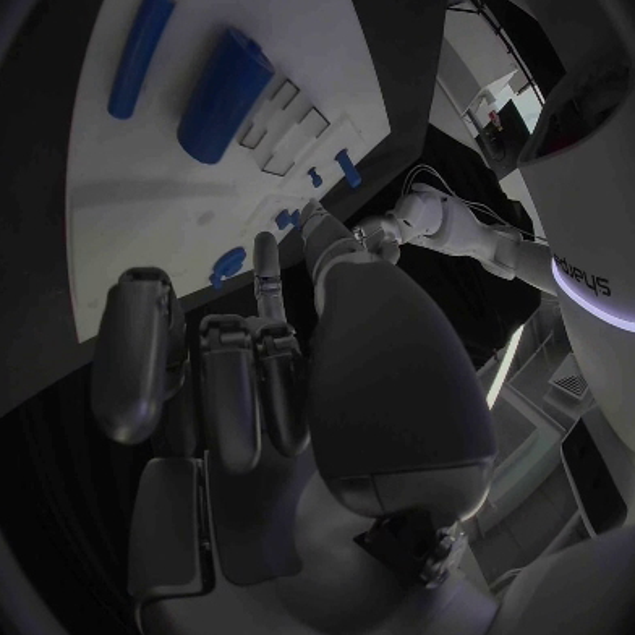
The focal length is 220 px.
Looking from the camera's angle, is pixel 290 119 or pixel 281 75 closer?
pixel 281 75

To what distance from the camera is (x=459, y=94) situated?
0.98 metres

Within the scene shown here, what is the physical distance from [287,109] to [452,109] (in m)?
1.71

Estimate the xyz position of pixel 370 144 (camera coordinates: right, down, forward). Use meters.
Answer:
(0.089, -0.228, 0.312)

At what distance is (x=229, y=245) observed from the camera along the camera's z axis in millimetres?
297

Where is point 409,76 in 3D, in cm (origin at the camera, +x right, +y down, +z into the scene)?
(11.7, -23.9, 19.3)

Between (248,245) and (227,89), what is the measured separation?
0.28 metres

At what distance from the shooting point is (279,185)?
0.821 feet

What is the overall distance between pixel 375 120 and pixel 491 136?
66.38 inches

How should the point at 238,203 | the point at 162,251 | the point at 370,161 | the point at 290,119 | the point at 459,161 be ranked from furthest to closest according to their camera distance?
the point at 459,161
the point at 370,161
the point at 238,203
the point at 162,251
the point at 290,119

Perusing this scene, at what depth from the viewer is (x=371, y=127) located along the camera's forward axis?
10.23 inches

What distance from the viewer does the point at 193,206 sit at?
0.16 meters

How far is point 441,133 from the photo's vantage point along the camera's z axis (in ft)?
3.46

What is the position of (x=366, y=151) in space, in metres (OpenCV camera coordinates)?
(0.086, -0.228, 0.328)

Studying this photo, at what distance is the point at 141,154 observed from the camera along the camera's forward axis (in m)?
0.09

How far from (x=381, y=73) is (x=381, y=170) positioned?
355 millimetres

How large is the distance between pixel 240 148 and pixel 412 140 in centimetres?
45.3

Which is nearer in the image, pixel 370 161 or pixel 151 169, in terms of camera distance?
pixel 151 169

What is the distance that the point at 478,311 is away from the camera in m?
1.18

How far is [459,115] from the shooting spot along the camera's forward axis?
108.1cm

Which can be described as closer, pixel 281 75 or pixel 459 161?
pixel 281 75

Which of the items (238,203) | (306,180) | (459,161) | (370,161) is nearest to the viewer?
(238,203)

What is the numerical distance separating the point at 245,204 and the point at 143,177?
0.451ft
